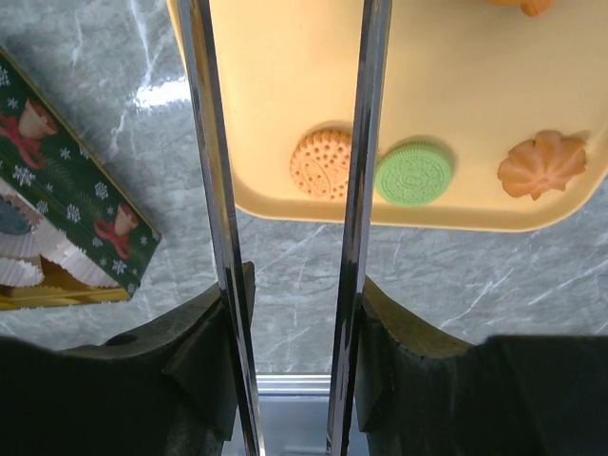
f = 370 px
[INFO] the yellow tray at x=482, y=76 observed depth: 0.18m
[INFO] required lateral move for the yellow tray at x=482, y=76: right
